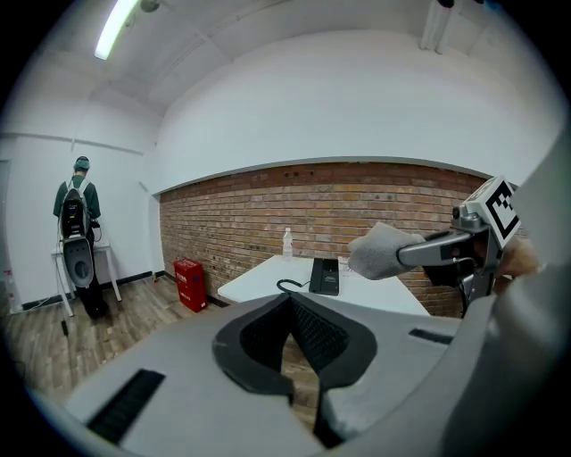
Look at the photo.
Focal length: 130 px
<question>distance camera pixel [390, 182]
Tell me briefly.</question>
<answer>74.7 cm.</answer>
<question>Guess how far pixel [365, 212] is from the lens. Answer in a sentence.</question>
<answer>It's roughly 82.3 cm from the lens.</answer>
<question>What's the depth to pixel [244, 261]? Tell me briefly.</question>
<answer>Estimated at 118.3 cm.</answer>
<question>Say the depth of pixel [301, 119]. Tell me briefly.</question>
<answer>Close to 78.0 cm.</answer>
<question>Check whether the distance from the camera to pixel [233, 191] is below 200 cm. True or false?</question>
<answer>True.</answer>
